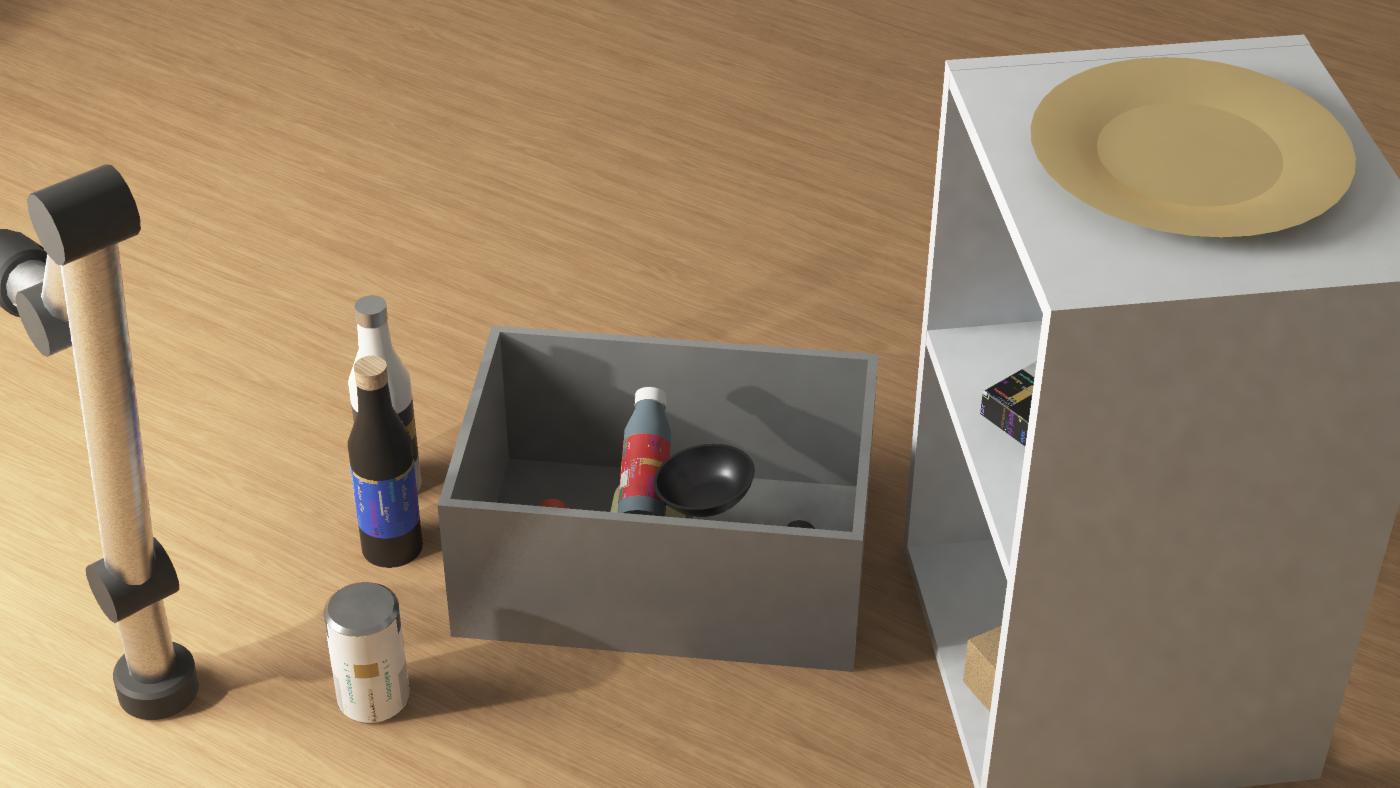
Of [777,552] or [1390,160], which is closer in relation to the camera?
[777,552]

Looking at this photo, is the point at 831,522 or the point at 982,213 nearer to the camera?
the point at 982,213

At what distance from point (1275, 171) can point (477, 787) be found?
85.8 centimetres

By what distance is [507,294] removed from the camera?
2.465 m

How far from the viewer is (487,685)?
6.618 feet

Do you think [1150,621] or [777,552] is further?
[777,552]

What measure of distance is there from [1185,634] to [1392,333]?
32.3 cm

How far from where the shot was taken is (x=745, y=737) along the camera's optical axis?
197.1 centimetres

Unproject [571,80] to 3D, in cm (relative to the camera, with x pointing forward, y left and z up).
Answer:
(280.7, 16.5, 40.2)

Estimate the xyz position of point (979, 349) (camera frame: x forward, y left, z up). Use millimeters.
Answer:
(1939, -248, 39)

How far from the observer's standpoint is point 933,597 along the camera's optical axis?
2.083m

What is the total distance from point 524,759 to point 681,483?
0.969 feet

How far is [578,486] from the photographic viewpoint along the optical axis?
2.219m

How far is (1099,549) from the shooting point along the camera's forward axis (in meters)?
1.707

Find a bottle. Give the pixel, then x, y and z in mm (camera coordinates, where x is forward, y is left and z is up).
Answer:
(644, 454), at (2041, 52, -56)

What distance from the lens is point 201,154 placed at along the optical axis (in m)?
2.676

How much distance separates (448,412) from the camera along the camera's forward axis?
2.310 m

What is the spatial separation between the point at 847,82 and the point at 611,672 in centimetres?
105.2
